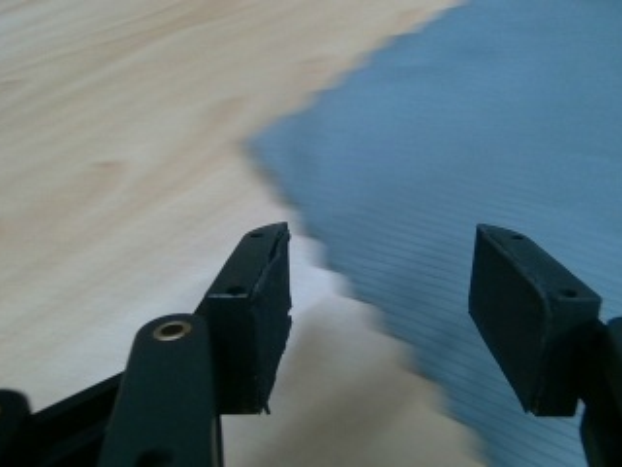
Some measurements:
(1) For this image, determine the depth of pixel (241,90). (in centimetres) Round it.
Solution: Approximately 16 centimetres.
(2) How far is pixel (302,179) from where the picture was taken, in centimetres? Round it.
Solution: About 14 centimetres.
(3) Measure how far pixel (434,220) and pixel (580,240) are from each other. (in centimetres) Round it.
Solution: About 4 centimetres.
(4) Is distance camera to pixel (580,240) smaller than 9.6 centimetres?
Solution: No
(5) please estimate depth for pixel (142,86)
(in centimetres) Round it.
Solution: It's roughly 17 centimetres from the lens.
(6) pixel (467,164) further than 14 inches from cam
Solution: No
